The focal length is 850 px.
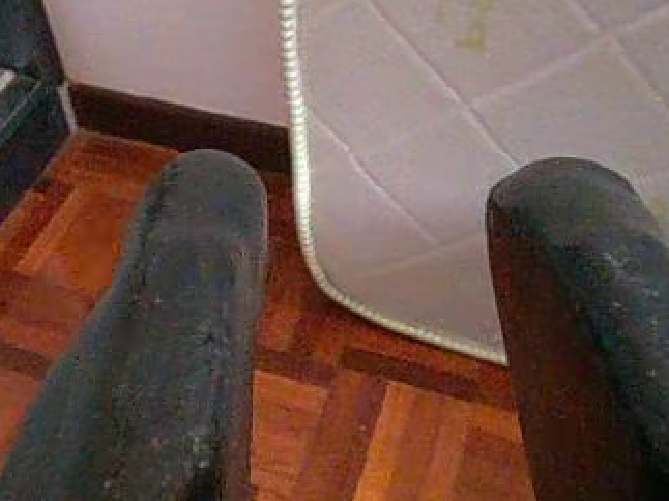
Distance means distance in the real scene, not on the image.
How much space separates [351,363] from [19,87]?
17.38 inches

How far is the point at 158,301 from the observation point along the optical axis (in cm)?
6.9

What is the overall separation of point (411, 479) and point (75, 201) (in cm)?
44.1

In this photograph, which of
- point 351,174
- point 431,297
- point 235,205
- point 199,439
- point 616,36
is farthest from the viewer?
point 431,297

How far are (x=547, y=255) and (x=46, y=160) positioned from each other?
0.891m

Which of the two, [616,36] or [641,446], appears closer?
[641,446]

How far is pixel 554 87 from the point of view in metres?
0.514

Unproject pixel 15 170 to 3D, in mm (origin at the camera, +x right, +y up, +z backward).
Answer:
(-329, 83, -859)

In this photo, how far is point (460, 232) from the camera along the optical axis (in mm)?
647

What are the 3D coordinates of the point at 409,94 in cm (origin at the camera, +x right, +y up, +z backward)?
(4.9, 10.5, -55.6)

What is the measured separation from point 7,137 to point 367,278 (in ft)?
1.300

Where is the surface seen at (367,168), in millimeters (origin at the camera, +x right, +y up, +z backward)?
(24, 62, -626)

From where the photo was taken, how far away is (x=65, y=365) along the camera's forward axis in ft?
0.221

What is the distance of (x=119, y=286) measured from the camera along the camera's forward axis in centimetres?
7.3

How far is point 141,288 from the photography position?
71mm

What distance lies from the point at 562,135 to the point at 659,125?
5.9 centimetres

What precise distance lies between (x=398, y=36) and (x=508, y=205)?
0.448 meters

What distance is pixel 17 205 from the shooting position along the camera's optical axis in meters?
0.874

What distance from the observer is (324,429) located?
0.729 metres

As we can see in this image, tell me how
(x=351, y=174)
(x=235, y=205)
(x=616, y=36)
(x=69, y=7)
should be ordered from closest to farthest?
(x=235, y=205)
(x=616, y=36)
(x=351, y=174)
(x=69, y=7)

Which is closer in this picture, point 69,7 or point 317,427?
point 317,427

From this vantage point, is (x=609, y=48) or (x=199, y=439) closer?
(x=199, y=439)

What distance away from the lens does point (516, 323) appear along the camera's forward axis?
99mm
